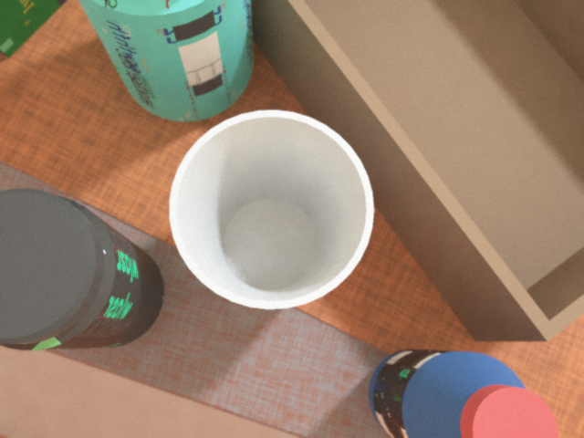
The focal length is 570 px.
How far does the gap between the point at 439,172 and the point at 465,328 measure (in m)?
0.10

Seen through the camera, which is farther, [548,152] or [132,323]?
[548,152]

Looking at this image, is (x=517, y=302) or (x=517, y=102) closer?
(x=517, y=302)

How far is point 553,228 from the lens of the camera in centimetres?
35.5

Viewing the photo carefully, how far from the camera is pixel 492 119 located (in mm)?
368

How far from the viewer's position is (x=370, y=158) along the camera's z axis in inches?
12.34

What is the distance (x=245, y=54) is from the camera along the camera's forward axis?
1.069ft

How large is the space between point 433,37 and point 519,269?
0.525 ft

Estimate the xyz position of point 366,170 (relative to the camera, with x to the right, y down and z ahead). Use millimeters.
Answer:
(43, -28, 330)

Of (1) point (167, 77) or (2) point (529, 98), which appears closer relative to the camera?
(1) point (167, 77)

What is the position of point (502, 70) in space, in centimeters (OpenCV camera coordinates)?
(13.8, -9.7, 37.6)

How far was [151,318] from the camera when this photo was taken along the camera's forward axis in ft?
1.04

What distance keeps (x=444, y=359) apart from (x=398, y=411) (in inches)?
1.41

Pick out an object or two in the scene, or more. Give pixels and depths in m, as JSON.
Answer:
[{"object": "jar", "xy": [70, 276], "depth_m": 0.204}]

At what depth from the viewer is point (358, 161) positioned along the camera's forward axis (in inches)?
10.01

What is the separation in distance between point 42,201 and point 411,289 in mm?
218

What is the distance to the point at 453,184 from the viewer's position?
0.36 meters

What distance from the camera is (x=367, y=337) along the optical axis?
33.9cm
